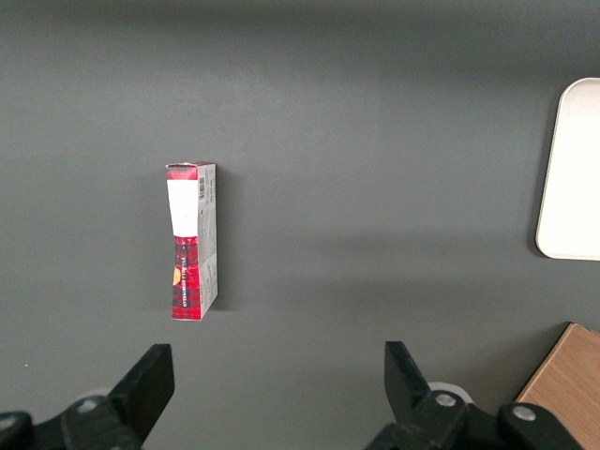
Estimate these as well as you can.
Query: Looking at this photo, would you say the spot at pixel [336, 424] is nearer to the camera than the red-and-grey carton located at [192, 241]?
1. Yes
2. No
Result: 2
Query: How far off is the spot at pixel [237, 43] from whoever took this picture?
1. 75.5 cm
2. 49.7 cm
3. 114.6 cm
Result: 2
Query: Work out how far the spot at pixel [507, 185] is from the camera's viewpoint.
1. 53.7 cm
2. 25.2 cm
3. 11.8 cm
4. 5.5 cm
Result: 1
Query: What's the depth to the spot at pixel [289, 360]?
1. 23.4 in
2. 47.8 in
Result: 1
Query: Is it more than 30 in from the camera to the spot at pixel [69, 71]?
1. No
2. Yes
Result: 1
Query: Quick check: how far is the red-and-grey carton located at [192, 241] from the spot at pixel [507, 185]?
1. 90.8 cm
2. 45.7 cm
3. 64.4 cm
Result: 2
